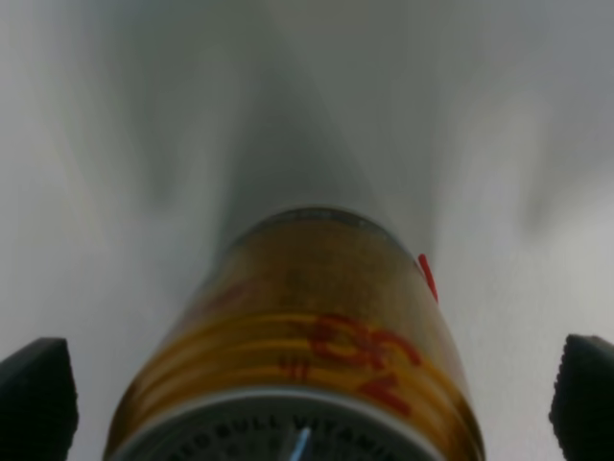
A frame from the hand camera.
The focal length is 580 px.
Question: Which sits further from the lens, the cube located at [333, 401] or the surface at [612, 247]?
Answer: I can't find the cube in this picture.

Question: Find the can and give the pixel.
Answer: [317, 327]

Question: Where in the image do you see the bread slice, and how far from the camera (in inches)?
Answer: I don't see any bread slice in this image.

